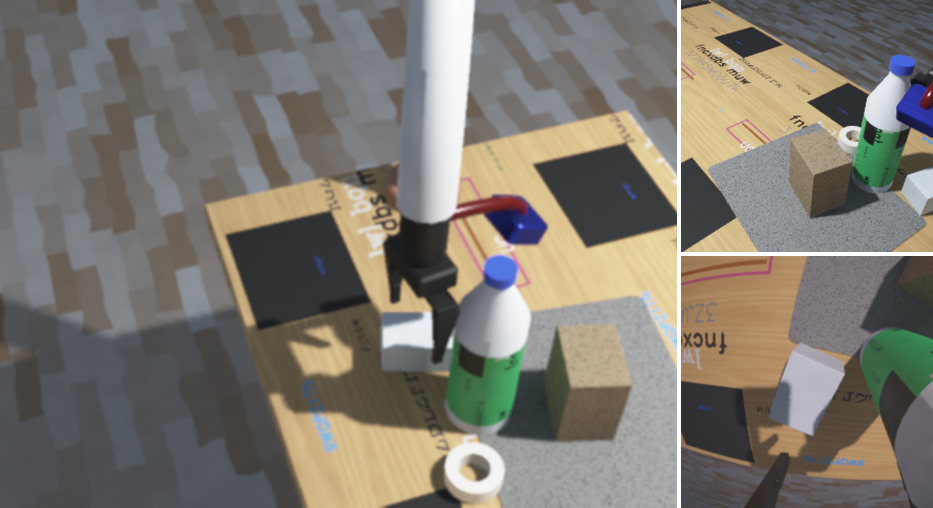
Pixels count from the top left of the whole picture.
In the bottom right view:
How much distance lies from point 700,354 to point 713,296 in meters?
0.075

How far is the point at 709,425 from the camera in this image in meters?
0.257

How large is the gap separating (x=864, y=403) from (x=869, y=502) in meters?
1.673

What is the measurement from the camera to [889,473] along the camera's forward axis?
245mm

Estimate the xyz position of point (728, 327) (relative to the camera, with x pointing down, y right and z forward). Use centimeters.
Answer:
(-6.3, -9.2, 19.5)

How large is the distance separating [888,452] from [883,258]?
24.7 cm

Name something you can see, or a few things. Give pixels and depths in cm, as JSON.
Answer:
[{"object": "block", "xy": [806, 388], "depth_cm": 16.1}]

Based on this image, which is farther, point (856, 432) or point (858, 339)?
point (856, 432)

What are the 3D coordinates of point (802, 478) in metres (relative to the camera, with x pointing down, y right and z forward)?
(0.756, -0.060, 1.323)

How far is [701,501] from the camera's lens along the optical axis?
188.9cm

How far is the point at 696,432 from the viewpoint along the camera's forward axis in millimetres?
269

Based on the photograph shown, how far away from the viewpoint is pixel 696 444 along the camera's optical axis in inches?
11.12

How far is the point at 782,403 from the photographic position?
170 millimetres

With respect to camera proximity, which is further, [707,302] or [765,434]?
[765,434]

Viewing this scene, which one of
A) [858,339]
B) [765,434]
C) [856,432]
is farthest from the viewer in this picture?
[765,434]

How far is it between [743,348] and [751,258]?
0.102 metres

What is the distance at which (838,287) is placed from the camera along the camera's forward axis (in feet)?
0.530

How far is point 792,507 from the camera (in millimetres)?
1545
